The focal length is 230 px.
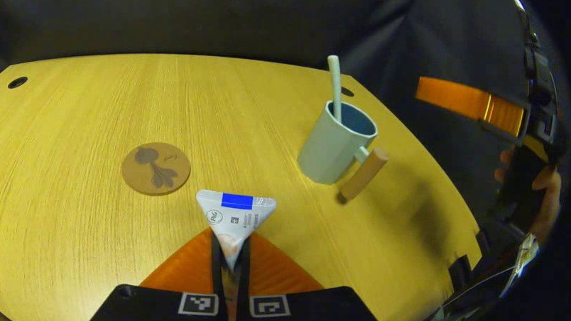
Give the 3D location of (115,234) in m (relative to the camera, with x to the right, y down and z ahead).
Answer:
(-0.155, 0.086, 0.162)

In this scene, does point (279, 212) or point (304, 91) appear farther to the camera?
point (304, 91)

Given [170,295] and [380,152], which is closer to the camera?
[170,295]

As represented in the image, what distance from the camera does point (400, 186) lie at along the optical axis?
0.365 meters

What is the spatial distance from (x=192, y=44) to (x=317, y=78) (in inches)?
13.88

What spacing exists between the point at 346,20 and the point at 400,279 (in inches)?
27.04

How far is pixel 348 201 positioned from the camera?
29.5cm

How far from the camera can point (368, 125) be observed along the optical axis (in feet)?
0.903

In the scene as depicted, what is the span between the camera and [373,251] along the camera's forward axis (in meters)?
0.249

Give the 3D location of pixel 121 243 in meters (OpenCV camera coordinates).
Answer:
(-0.145, 0.094, 0.159)

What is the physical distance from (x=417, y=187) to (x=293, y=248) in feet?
0.985

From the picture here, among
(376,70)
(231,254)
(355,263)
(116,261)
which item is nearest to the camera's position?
(231,254)

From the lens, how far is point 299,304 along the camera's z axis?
0.231 ft

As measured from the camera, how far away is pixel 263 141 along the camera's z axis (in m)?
0.329

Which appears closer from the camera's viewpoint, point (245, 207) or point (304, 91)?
point (245, 207)

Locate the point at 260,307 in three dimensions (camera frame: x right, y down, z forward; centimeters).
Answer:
(-0.5, 6.2, 6.7)

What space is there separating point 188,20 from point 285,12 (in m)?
0.249

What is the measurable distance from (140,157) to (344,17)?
2.091 feet

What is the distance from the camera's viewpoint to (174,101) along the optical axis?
335mm

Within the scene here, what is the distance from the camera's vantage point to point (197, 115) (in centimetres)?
32.7

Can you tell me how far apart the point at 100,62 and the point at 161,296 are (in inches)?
22.21

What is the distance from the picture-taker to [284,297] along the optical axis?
7.4 cm

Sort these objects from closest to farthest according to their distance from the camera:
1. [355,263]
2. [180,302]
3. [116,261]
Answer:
[180,302]
[116,261]
[355,263]
